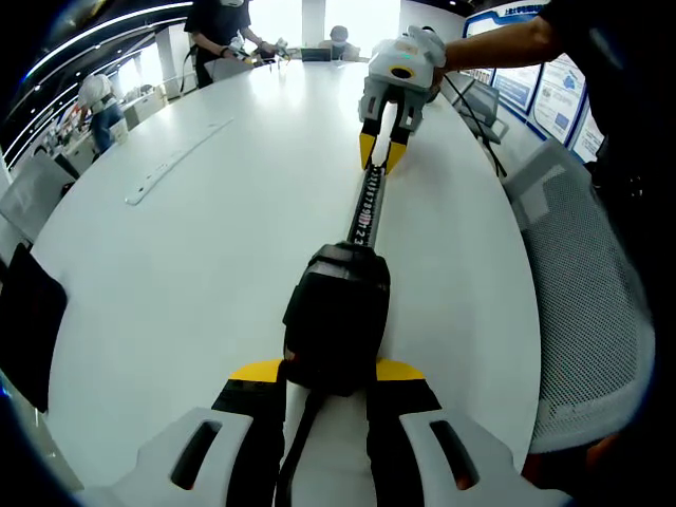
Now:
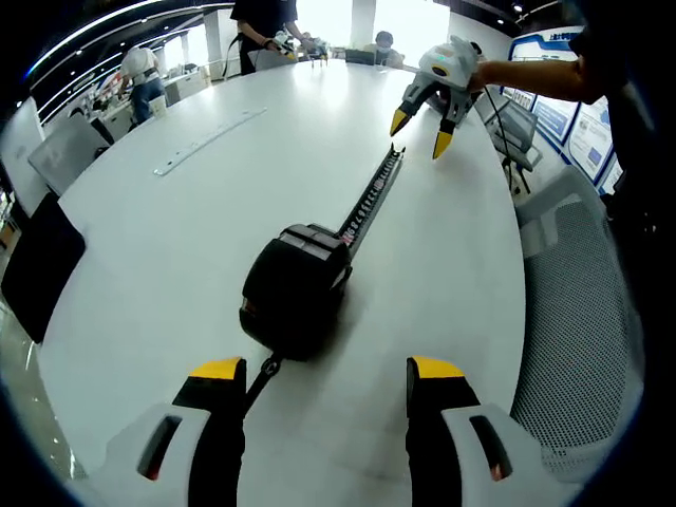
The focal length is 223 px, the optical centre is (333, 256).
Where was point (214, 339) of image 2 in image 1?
hidden
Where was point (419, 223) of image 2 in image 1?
[421, 219]
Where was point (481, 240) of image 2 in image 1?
[480, 226]
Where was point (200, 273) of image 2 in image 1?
[200, 312]
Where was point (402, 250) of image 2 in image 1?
[413, 250]
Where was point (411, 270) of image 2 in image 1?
[425, 270]
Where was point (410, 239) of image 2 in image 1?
[416, 237]
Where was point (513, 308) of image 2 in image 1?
[522, 288]
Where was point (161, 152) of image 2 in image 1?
[130, 179]
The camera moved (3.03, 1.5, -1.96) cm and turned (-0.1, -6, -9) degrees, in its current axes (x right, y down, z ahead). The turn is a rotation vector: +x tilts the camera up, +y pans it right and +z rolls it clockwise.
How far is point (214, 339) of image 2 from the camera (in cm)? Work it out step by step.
Match in image 1: hidden, so can't triangulate
Estimated depth: about 16.5 cm
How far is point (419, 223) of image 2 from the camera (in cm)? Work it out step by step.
Match in image 1: (421, 219)
Lens distortion: small
Without the rotation = (421, 219) rotated by (0.1, 6, 9) degrees = (454, 234)
Parallax in x = 454 - 419 = 35 px
Pixels from centre = 454 - 333 = 121 px
Depth = (focal length * move right - pixels from centre * move ahead) / parallax = (223 * 3.03 - 121 * (-1.96)) / 35 = (675.69 - (-237.16)) / 35 = 912.85 / 35 = 26.1 cm
